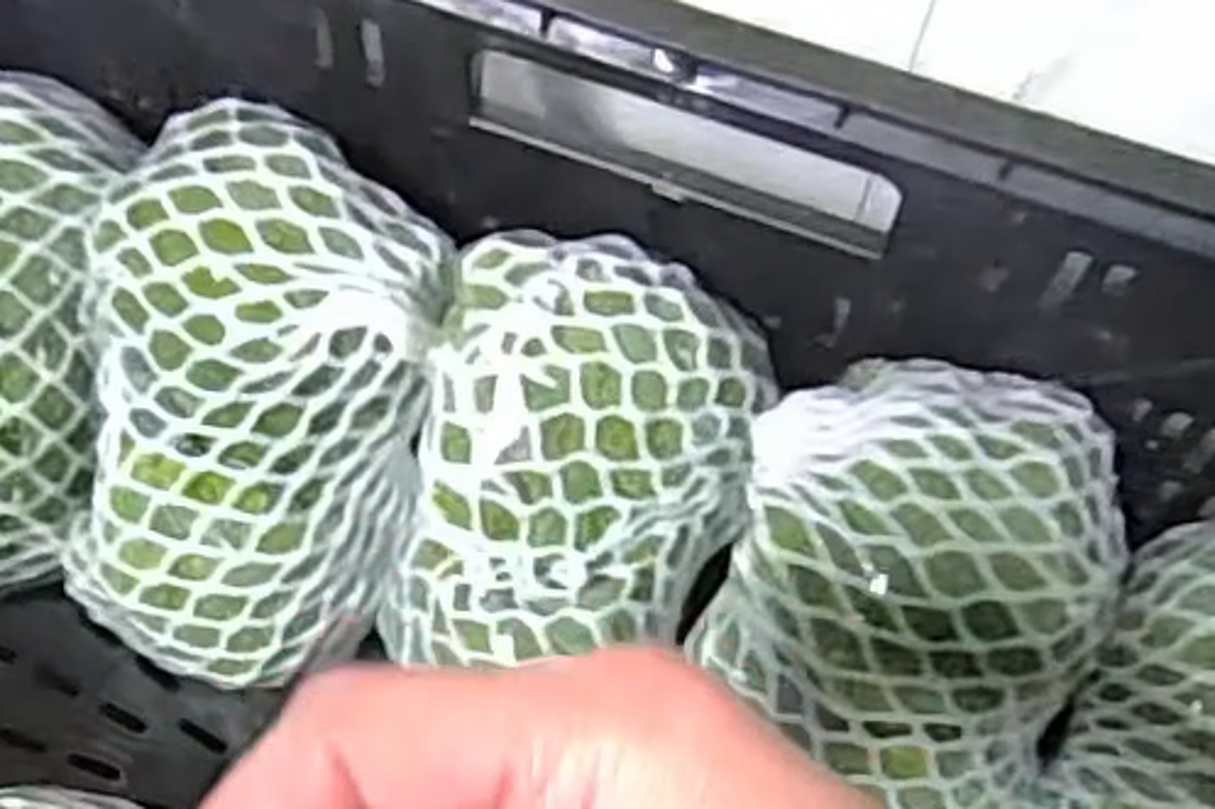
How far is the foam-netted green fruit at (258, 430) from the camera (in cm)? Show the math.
Opposite edges: (299, 119), (184, 678)
Actual size ≈ 19.4 cm
Size in pixels = √((299 − 184)² + (678 − 119)²) = 571 px
Focal length ≈ 1380 px
Distance from the camera = focal length × actual size / size in pixels = 1380 × 19.4 / 571 = 46.9 cm
